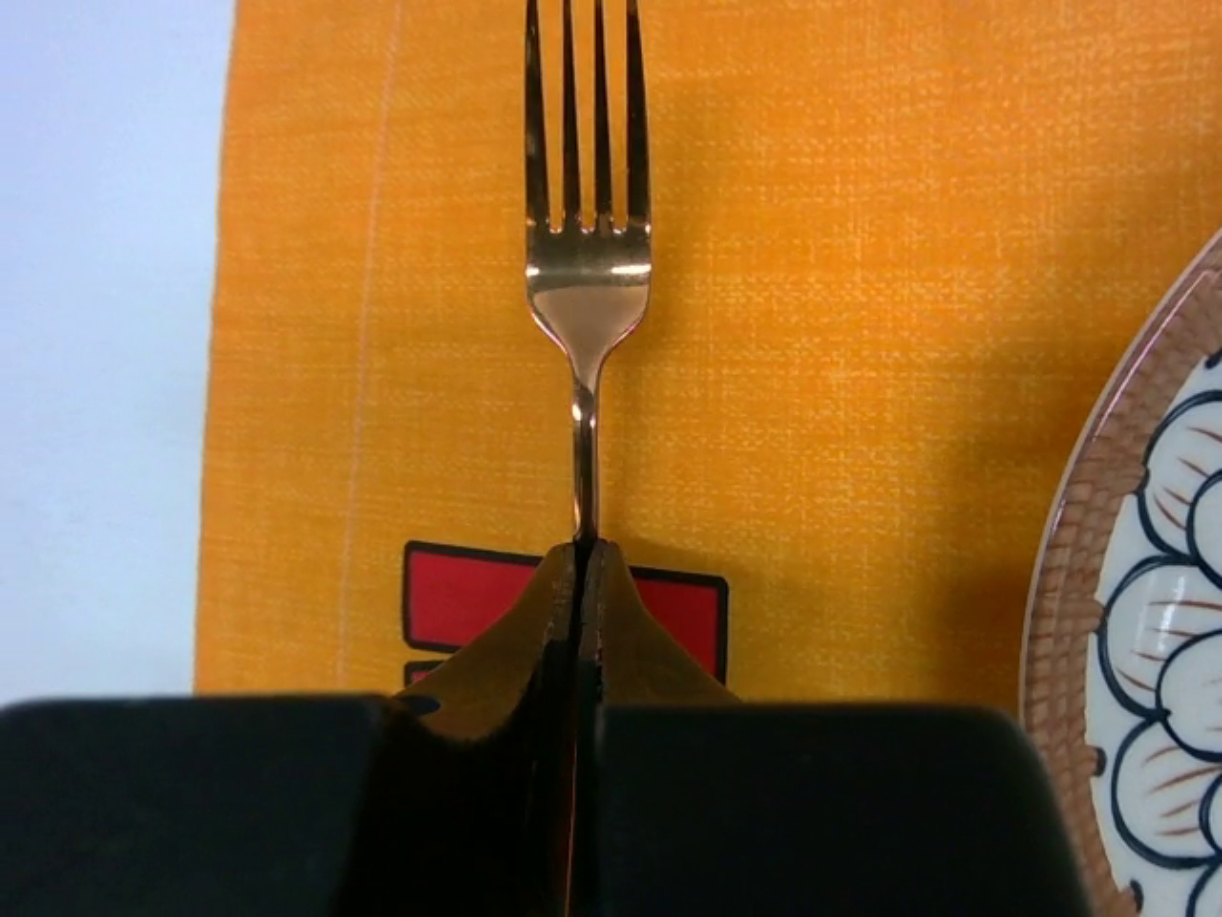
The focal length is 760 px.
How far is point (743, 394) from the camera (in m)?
0.153
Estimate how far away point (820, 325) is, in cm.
14.8
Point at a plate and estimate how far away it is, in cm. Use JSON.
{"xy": [1121, 644], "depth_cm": 11.5}
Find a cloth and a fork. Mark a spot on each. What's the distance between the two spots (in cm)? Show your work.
Cloth: at (927, 209), depth ≈ 14.1 cm
Fork: at (587, 272), depth ≈ 14.1 cm
Offset in the image plane ≈ 6.5 cm
Depth offset = 14.1 - 14.1 = 0.0 cm
Distance = √(offset in the image plane² + depth offset²) = √(6.5² + 0.0²) = 6.5 cm
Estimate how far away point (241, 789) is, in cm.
3.2
